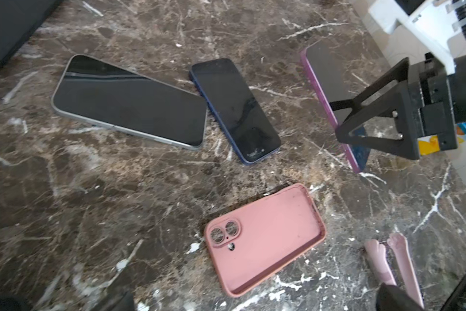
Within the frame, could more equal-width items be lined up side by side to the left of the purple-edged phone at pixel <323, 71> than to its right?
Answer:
Yes.
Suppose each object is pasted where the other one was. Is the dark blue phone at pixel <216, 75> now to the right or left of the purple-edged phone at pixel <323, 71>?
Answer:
Right.
